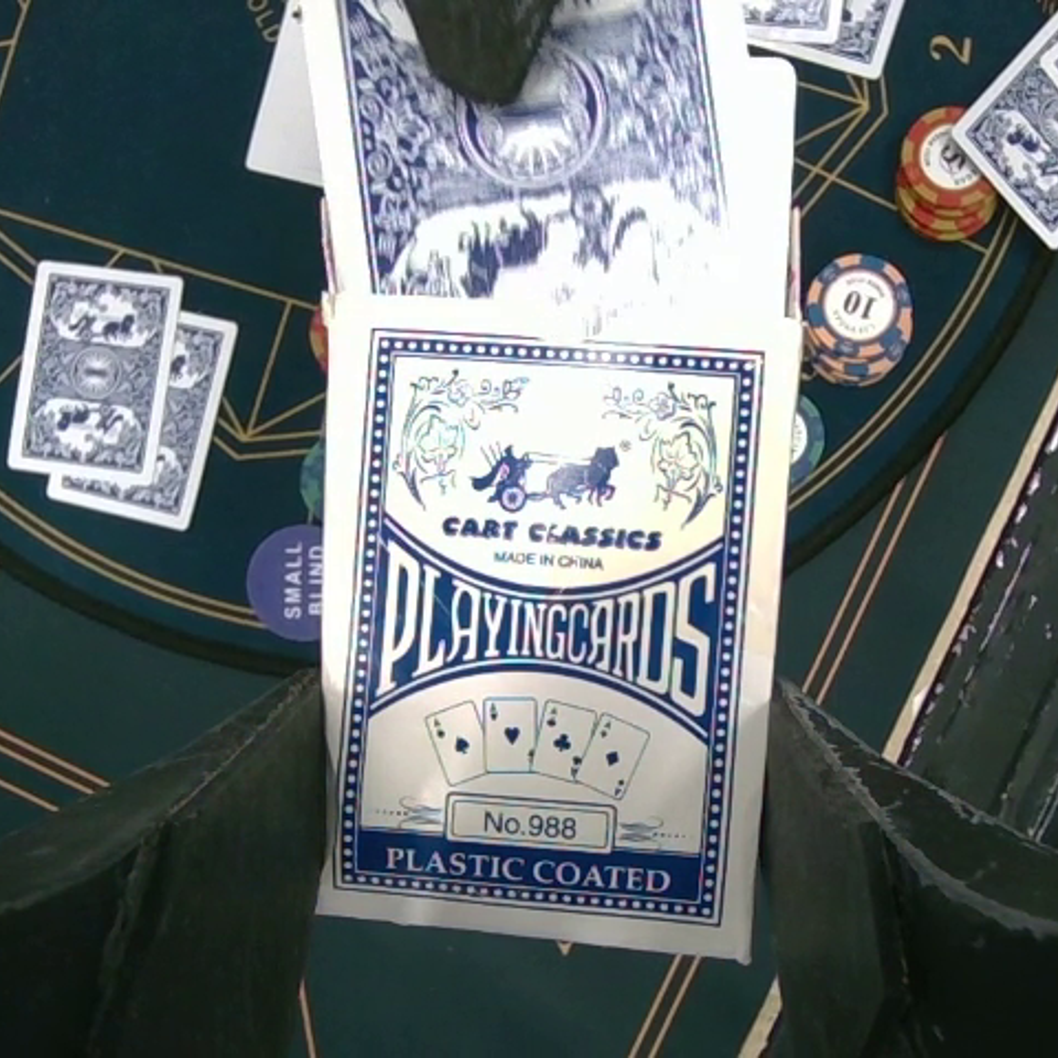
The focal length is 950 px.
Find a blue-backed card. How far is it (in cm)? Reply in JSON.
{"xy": [102, 320], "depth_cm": 39.1}
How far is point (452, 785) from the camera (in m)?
0.097
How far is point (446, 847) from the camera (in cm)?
8.2
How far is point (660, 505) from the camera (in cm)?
12.9
